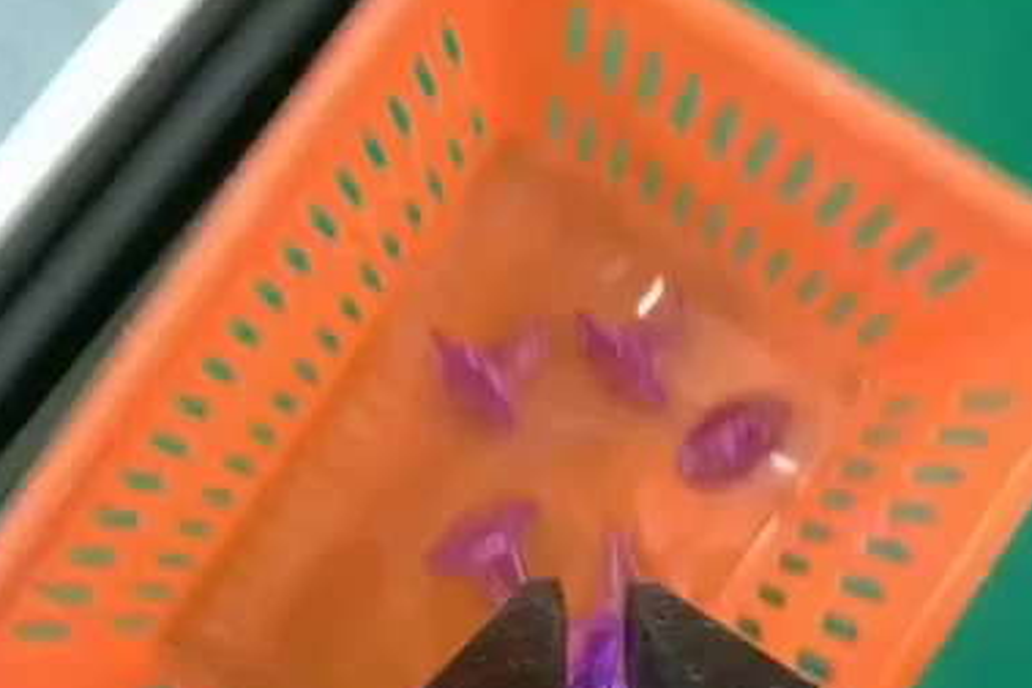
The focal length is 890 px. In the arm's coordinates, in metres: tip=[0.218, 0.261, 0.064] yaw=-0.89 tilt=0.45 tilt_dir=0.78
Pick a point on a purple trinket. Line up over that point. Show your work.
Purple trinket: pixel (588, 667)
Going straight down, the gripper lands at: (584, 594)
Offset right in the image ≈ 0.000 m
Offset up in the image ≈ -0.014 m
Image right, in the arm's axes = (cos(yaw), sin(yaw)) = (cos(-0.89), sin(-0.89)) = (0.629, -0.777)
Image up, in the arm's axes = (-sin(yaw), cos(yaw)) = (0.777, 0.629)
Move = offset right × image right + offset up × image up = 0.000 × (0.629, -0.777) + (-0.014) × (0.777, 0.629) = (-0.011, -0.009) m
Goal = tip + move = (0.218, 0.261) + (-0.011, -0.009) = (0.207, 0.252) m
Distance to move = √((-0.011)² + (-0.009)²) = 0.014 m
Lined up to begin with (within 0.02 m)? 0.014 < 0.02, so yes
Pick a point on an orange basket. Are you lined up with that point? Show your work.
Orange basket: pixel (1000, 238)
Going straight down, the gripper lands at: (584, 594)
Offset right in the image ≈ 0.057 m
Offset up in the image ≈ 0.051 m
Image right, in the arm's axes = (cos(yaw), sin(yaw)) = (cos(-0.89), sin(-0.89)) = (0.629, -0.777)
Image up, in the arm's axes = (-sin(yaw), cos(yaw)) = (0.777, 0.629)
Move = offset right × image right + offset up × image up = 0.057 × (0.629, -0.777) + 0.051 × (0.777, 0.629) = (0.075, -0.012) m
Goal = tip + move = (0.218, 0.261) + (0.075, -0.012) = (0.293, 0.249) m
Distance to move = √(0.075² + (-0.012)²) = 0.076 m
Lined up (within 0.02 m)? 0.076 ≥ 0.02, so no
